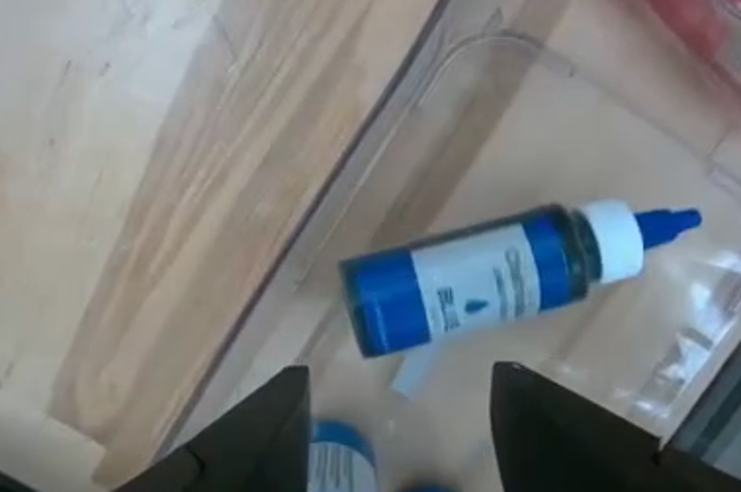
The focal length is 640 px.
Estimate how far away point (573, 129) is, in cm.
23.1
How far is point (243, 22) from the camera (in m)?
0.22
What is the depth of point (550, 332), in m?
0.24
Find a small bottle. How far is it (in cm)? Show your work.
Location: (474, 280)
Edges: (351, 311), (700, 217)
Size in pixels = sqrt((700 - 351)^2 + (311 - 217)^2) = 361 px
Actual size ≈ 12.1 cm
Depth = focal length * actual size / size in pixels = 640 * 12.1 / 361 = 21.5 cm
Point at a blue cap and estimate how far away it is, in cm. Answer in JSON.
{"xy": [665, 223], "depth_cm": 20.8}
